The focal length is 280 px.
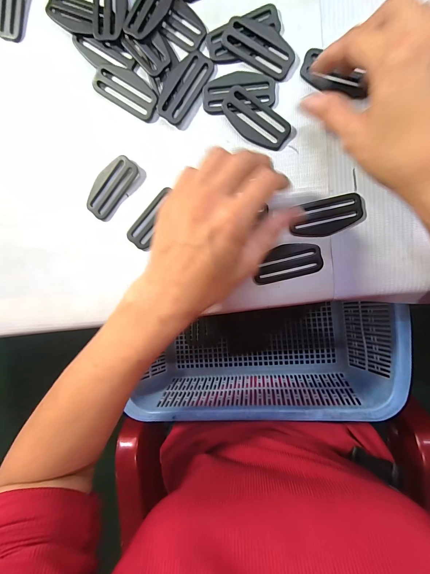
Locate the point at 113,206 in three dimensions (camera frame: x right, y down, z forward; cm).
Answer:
(-9.4, -7.4, 25.8)

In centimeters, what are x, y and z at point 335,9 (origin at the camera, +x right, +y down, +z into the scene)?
(9.4, -21.6, 21.8)

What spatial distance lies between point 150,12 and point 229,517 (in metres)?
0.38

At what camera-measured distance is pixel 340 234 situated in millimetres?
237

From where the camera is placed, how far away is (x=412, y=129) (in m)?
0.15

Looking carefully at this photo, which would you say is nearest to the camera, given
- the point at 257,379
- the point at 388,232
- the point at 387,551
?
the point at 387,551

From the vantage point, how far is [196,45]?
0.762 ft

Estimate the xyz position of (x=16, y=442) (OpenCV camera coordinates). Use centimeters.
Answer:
(-16.1, 12.7, 22.7)

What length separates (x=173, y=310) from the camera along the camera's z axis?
182 mm

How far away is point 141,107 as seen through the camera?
243 mm

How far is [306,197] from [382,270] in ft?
0.29

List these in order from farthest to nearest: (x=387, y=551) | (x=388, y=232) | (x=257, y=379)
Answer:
(x=257, y=379), (x=388, y=232), (x=387, y=551)

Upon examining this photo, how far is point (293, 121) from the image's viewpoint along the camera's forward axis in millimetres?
232

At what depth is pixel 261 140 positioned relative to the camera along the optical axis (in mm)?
234

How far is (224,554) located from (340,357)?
1.034 ft

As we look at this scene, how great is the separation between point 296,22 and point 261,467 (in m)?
0.36

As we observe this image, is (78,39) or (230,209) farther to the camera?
(78,39)

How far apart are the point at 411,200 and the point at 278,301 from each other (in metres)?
0.12

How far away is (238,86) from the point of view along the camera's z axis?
0.23m

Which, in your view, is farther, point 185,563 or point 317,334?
point 317,334

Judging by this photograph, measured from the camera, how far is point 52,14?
0.798 feet

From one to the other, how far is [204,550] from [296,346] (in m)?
0.31

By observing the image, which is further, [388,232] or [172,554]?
[388,232]
